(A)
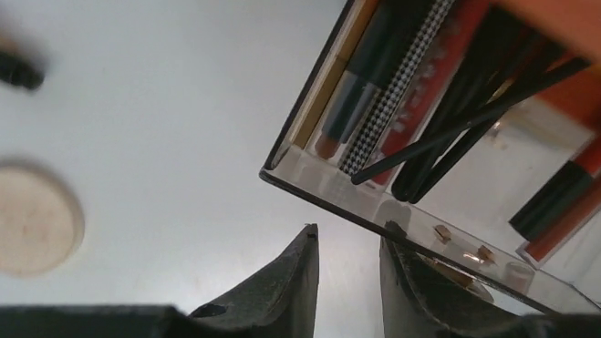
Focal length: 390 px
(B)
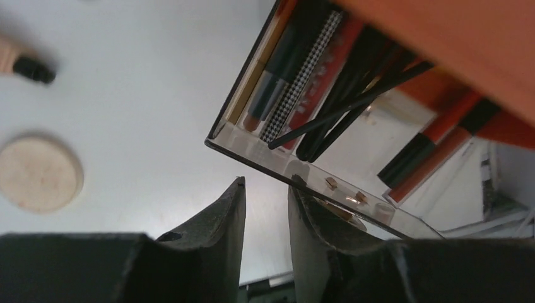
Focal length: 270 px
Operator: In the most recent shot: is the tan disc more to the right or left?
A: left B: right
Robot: A
